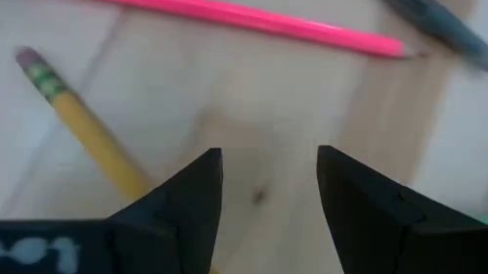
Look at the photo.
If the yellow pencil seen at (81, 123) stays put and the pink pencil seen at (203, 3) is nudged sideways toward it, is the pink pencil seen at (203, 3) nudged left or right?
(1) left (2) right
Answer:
1
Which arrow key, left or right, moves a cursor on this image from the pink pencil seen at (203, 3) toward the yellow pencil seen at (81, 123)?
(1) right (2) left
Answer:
2
